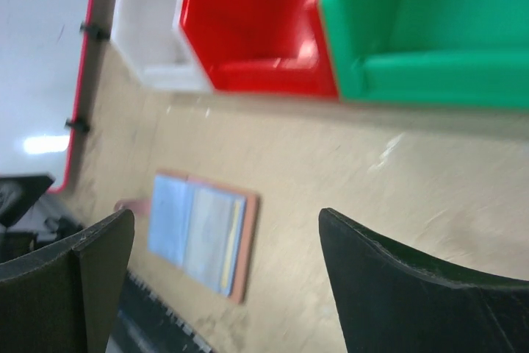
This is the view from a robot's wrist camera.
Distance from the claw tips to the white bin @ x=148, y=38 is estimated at 271 millimeters.
